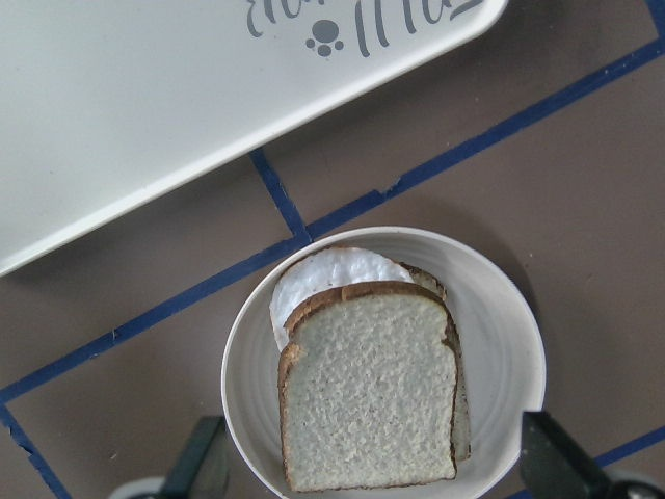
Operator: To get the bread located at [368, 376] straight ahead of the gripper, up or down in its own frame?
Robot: down
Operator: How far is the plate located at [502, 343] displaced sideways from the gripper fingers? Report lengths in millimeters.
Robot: right 92mm
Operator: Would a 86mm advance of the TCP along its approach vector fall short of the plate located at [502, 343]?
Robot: yes
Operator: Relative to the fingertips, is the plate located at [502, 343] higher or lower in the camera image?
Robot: higher
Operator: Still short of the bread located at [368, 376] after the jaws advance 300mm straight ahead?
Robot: no
